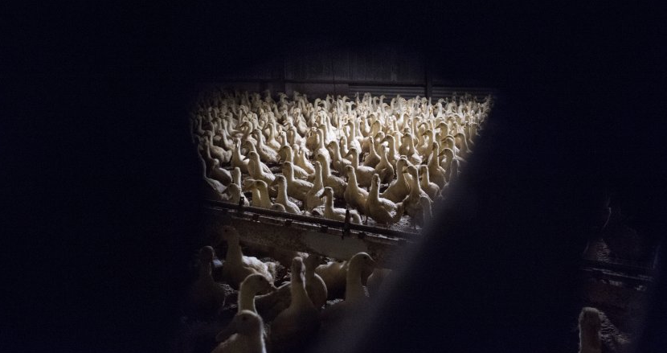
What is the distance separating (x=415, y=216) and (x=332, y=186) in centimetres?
127

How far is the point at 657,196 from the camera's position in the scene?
3.09m

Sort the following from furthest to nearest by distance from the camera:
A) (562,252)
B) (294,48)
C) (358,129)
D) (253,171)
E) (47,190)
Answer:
(294,48), (358,129), (253,171), (562,252), (47,190)

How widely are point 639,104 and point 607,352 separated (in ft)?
8.47

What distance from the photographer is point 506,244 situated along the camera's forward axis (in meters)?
2.50

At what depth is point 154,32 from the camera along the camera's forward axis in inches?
79.9

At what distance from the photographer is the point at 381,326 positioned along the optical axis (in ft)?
7.06

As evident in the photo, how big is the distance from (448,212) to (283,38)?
9951 millimetres

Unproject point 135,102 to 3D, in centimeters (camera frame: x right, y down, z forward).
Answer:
(-102, -38, 200)

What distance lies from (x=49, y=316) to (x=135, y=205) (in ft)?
2.42

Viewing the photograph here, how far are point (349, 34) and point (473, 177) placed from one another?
343 inches

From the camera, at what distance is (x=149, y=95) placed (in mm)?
2049

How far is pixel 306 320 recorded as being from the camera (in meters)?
2.07

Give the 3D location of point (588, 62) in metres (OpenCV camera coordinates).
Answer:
(2.79, -1.25, 4.25)

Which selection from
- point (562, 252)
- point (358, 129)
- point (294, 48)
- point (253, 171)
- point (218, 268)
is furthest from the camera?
point (294, 48)

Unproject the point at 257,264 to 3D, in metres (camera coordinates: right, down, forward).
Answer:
(-0.53, 0.61, 2.70)

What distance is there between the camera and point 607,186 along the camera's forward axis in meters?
3.57

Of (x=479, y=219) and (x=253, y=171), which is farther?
(x=253, y=171)

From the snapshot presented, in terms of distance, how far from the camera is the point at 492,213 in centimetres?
310

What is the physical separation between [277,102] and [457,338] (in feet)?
33.3

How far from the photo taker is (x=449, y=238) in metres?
2.63

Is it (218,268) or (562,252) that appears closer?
(562,252)
